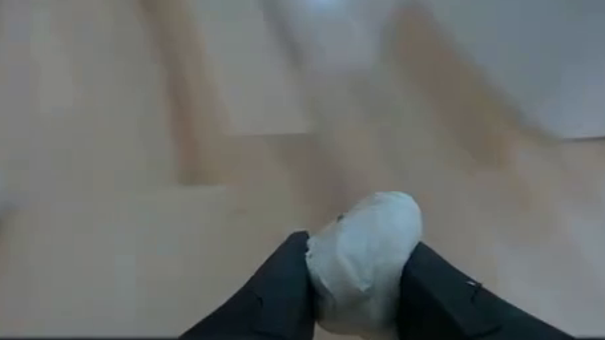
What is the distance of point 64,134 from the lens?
16.7cm

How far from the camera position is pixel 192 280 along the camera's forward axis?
0.136 metres

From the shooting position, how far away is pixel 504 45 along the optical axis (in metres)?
0.248

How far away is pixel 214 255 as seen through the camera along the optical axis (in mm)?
144

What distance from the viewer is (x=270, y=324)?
0.062m

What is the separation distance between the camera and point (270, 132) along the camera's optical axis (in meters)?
0.194

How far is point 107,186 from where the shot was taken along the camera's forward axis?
154 mm

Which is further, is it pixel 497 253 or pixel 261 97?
pixel 261 97

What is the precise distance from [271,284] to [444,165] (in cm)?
15.1

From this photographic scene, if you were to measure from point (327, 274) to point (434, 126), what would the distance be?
15.7cm

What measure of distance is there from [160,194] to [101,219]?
0.021 m

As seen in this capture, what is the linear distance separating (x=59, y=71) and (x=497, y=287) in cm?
20.4

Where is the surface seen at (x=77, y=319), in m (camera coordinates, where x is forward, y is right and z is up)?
(0.121, -0.063, -0.042)

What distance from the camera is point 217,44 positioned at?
235mm

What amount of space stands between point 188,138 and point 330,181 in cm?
6.2

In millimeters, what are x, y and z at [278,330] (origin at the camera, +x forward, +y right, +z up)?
(61, -3, -23)

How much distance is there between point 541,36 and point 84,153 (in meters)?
0.225

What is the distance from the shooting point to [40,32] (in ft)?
0.682

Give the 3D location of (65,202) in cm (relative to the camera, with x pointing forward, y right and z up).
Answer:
(14.6, -8.0, -1.1)

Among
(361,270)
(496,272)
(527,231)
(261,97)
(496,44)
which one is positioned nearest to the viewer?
(361,270)

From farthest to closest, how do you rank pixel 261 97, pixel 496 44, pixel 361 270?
1. pixel 496 44
2. pixel 261 97
3. pixel 361 270

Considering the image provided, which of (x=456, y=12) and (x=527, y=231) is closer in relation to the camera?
(x=527, y=231)

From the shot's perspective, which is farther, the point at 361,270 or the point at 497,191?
the point at 497,191
